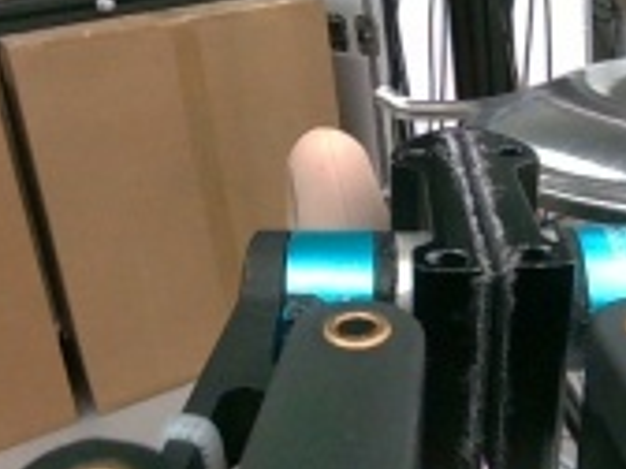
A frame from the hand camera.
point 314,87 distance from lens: 81 in
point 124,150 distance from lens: 74 in
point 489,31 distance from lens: 52 in
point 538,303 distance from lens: 3 in
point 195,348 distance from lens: 84 in
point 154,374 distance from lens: 82 in
